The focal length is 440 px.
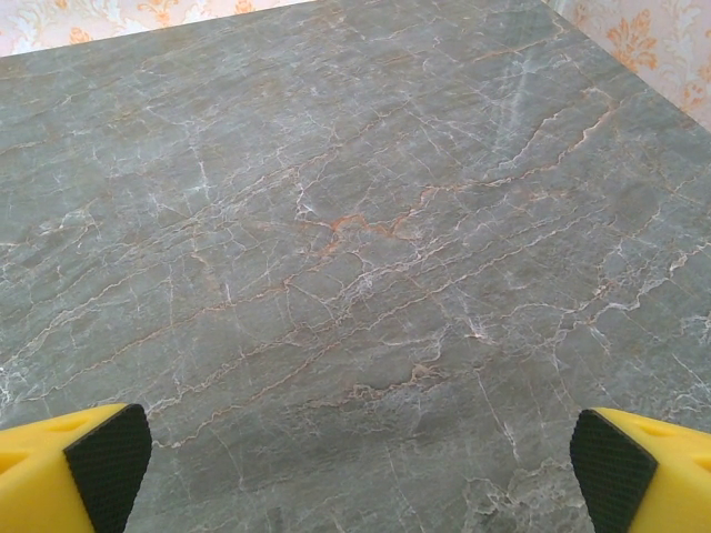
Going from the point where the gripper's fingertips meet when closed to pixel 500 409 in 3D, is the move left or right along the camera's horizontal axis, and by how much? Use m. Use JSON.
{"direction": "right", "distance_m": 0.049}

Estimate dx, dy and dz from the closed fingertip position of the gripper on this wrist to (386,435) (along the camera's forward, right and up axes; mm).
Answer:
(56, 9, -25)

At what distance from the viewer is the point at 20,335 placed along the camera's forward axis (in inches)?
7.22

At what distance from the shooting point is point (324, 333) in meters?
0.175

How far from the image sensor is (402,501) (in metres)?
0.137

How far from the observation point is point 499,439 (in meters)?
0.146

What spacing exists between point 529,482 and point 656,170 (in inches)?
6.87

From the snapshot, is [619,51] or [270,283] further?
[619,51]

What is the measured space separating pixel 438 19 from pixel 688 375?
0.987ft

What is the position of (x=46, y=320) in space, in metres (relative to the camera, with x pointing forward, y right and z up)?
(0.187, -0.137, -0.025)

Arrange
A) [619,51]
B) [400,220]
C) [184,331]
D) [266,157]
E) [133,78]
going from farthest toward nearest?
1. [619,51]
2. [133,78]
3. [266,157]
4. [400,220]
5. [184,331]

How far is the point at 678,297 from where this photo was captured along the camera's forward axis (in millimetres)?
175

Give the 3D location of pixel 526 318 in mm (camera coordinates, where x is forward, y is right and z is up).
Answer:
(174, 67, -22)

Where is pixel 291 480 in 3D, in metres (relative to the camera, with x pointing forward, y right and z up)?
(0.143, -0.023, -0.072)

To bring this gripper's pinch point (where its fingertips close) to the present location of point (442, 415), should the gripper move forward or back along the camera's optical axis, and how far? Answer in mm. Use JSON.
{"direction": "forward", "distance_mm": 59}

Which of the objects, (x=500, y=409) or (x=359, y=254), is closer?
(x=500, y=409)

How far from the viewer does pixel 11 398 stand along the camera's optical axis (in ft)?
0.545

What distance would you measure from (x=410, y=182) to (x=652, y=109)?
156mm

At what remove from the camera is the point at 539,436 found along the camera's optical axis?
0.146m

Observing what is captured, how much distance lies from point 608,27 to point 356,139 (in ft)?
0.888

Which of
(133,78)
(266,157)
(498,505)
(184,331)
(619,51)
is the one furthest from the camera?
(619,51)

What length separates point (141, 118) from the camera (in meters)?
0.279

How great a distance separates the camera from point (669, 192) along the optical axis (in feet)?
0.691

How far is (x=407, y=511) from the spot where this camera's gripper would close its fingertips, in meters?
0.061

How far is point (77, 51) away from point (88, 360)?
0.293m

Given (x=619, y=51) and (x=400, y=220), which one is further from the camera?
(x=619, y=51)

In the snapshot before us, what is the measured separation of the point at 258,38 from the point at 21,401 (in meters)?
0.291
